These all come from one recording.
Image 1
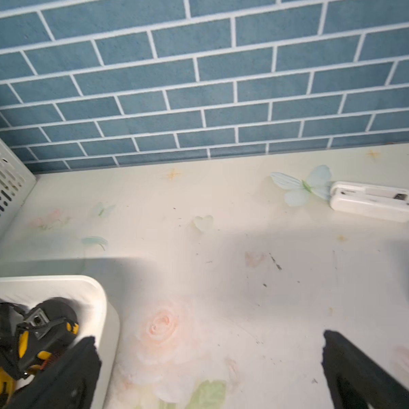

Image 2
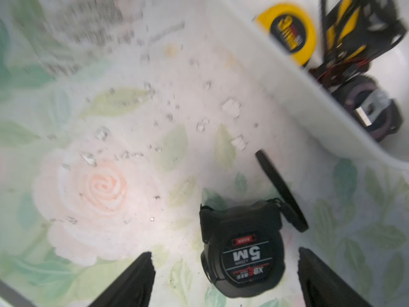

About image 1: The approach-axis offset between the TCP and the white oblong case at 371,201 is 25 centimeters.
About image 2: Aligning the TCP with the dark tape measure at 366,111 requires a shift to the right.
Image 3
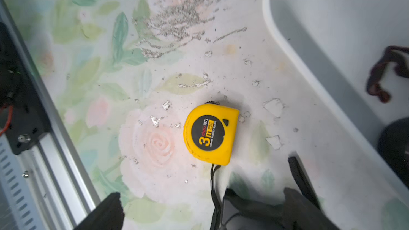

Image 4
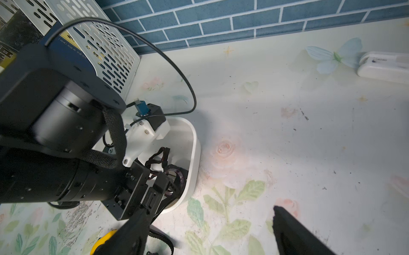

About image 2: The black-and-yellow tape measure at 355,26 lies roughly 22 centimeters from the fingertips.
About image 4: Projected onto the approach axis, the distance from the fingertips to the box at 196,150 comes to 17 centimeters.
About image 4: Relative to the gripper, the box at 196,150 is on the left.
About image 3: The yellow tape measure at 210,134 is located 10 centimeters from the end effector's fingertips.
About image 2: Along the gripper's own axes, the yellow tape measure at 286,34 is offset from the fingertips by 6 centimeters right, 11 centimeters up and 13 centimeters forward.
